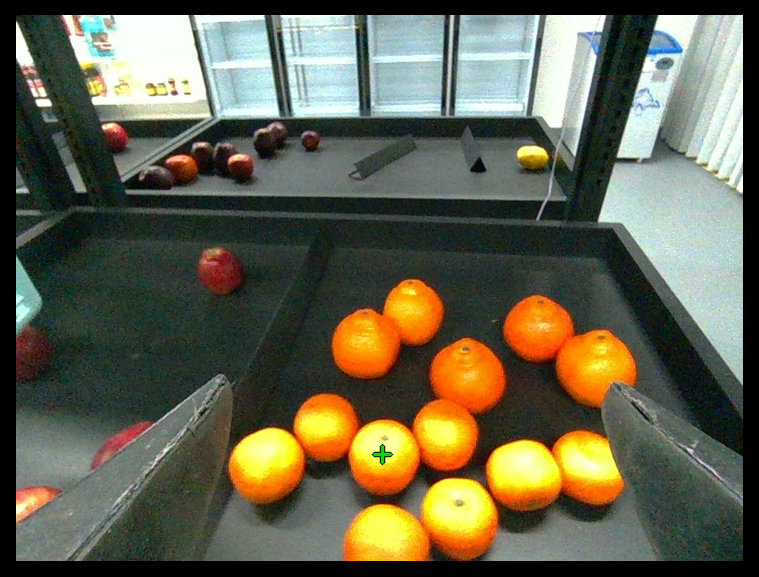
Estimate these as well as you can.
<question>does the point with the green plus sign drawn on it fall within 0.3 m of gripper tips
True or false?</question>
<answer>False.</answer>
